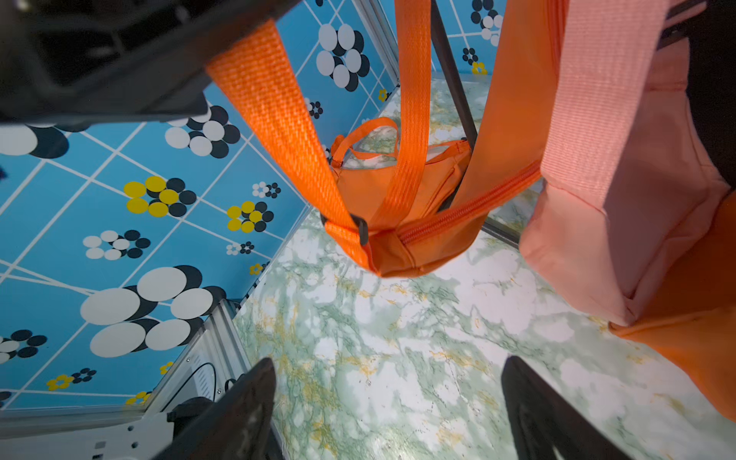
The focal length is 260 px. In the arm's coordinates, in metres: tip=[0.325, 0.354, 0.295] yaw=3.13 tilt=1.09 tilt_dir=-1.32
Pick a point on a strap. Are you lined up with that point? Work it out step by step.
Strap: at (275, 110)
Where the gripper would land if it went straight down: (485, 393)
Error right in the image ≈ -0.010 m
Error up in the image ≈ 0.067 m
Image right, in the arm's axes = (cos(yaw), sin(yaw)) = (cos(3.13), sin(3.13)) = (-1.000, 0.012)
Image up, in the arm's axes = (-sin(yaw), cos(yaw)) = (-0.012, -1.000)
Move = error right × image right + error up × image up = -0.010 × (-1.000, 0.012) + 0.067 × (-0.012, -1.000) = (0.009, -0.067) m
Goal = tip + move = (0.325, 0.354) + (0.009, -0.067) = (0.334, 0.287) m
Distance to move = √(0.009² + (-0.067)²) = 0.068 m
Lined up (within 0.02 m)? 0.068 ≥ 0.02, so no
